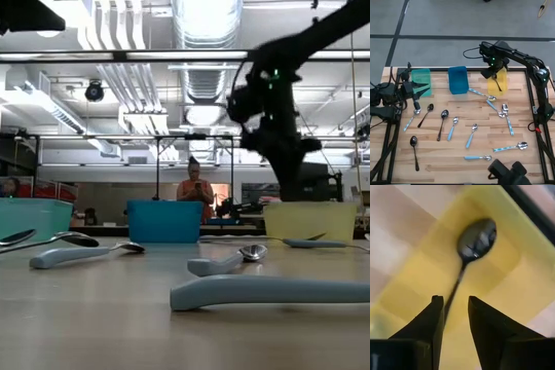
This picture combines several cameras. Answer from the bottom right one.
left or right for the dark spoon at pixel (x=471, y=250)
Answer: Looks like right.
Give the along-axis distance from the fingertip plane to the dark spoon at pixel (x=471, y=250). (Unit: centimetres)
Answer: About 8.7 centimetres.
